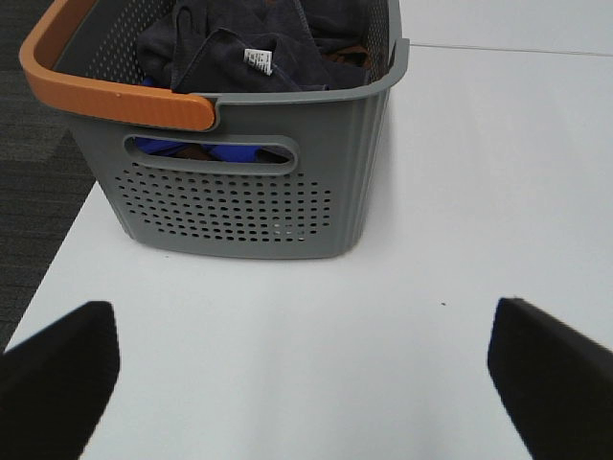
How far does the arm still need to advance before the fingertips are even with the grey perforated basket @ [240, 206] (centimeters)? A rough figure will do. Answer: ~25 cm.
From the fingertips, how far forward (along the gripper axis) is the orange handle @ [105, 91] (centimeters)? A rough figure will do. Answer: ~19 cm.
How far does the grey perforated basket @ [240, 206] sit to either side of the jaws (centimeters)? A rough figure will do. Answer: Left 5 cm.
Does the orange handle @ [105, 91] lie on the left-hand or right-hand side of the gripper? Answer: Left.
